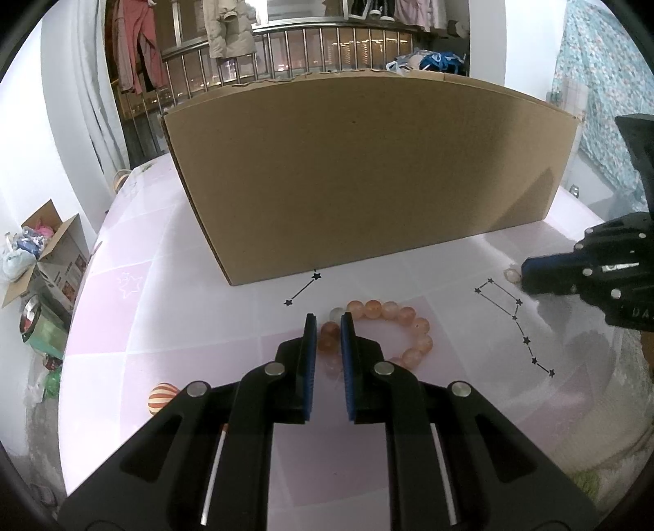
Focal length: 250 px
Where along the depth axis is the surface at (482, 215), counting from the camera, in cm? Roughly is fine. 16 cm
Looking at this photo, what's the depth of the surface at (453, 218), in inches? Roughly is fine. 6 in
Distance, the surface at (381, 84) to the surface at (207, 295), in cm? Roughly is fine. 16 cm
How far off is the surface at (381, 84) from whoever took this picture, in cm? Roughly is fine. 9 cm
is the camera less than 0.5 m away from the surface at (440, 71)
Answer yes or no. No
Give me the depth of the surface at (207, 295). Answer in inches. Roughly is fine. 6 in
